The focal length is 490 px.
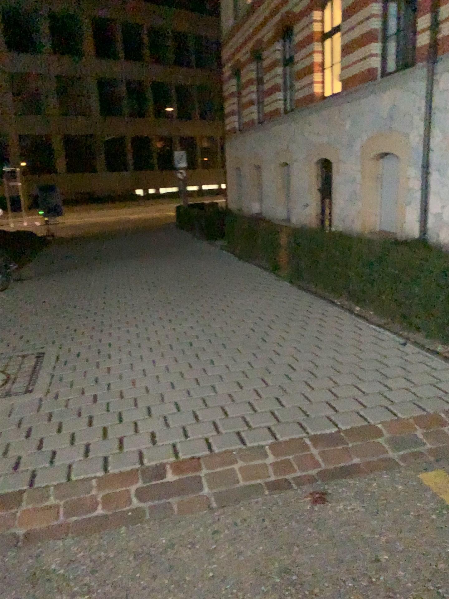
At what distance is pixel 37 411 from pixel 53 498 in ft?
3.59

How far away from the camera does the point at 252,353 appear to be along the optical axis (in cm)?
443

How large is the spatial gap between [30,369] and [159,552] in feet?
9.00

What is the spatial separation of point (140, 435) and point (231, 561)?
1202mm

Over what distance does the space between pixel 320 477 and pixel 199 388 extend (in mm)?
1381

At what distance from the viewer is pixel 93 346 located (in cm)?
497

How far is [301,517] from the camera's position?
7.54 ft

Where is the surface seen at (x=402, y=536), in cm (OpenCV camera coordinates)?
(77, 104, 213)

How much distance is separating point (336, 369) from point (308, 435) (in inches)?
40.5

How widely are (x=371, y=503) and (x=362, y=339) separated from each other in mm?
2366

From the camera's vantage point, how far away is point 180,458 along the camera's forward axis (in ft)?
9.24

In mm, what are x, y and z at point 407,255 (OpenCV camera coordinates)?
(1684, -348, 4543)

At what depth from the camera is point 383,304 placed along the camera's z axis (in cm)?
491

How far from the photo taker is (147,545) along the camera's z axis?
7.19ft

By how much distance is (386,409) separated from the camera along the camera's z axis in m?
3.18

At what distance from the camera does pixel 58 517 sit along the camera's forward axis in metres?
2.43

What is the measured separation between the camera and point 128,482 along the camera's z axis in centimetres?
264

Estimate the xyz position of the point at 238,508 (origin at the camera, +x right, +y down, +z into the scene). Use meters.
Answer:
(0.07, 1.04, 2.40)
